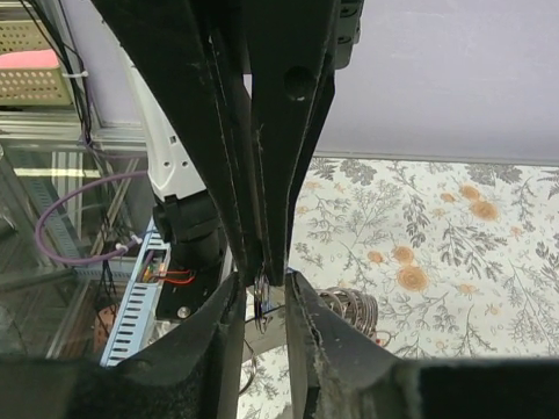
Taking depth into account, the point at (147,185) and the point at (270,289) are 60.7 cm apart.
Relative to the camera, the point at (262,135) sits at a depth of 12.0 cm.
The photo places the point at (65,57) at a depth of 72.5 cm.
Measured from the camera, the point at (0,154) is 75.7 cm away.
Measured point to point, the point at (0,154) and the point at (262,135) are 79.5 cm apart.
Seen from the camera, the point at (147,185) lies further off than the point at (172,141) by about 27.7 cm.
Comparing the point at (270,289) and the point at (29,187), the more distant object is the point at (29,187).
Taking depth into account, the point at (29,187) and the point at (172,141) are 40.4 cm apart.
